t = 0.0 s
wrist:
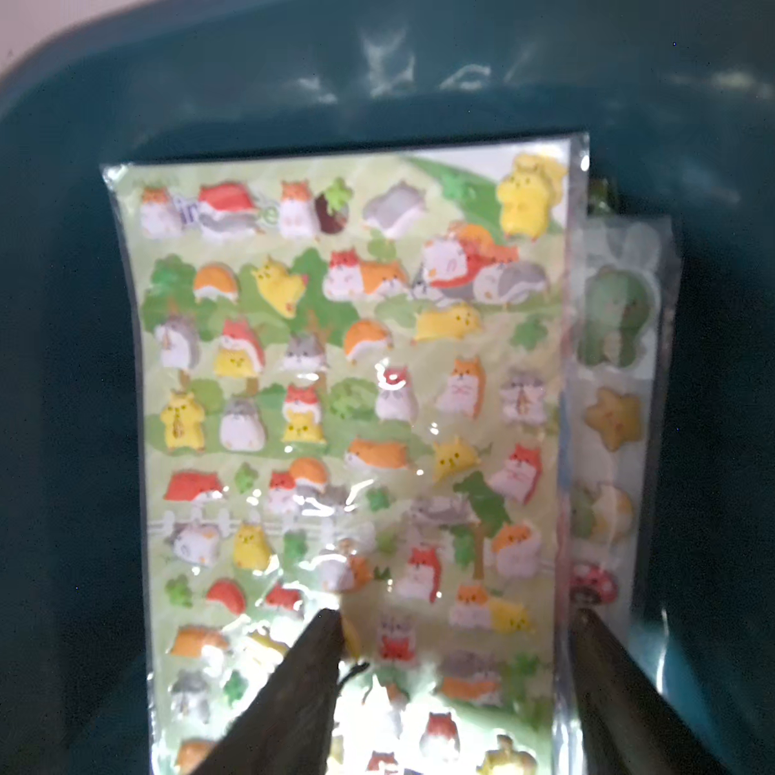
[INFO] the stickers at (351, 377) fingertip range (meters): 0.06
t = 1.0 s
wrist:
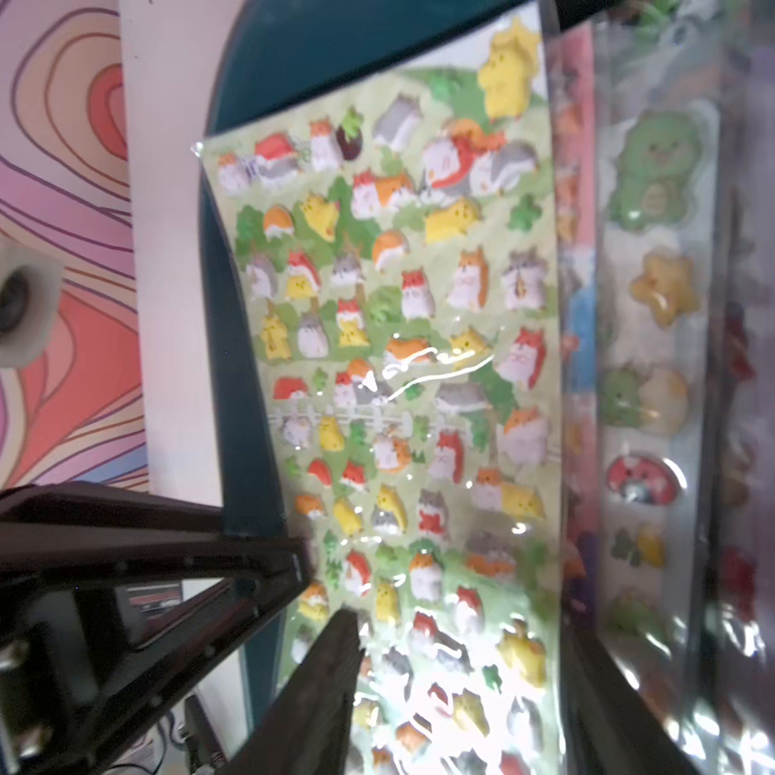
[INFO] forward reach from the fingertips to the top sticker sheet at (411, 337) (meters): 0.04
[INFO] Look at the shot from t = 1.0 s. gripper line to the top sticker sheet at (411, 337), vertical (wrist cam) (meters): up: 0.05
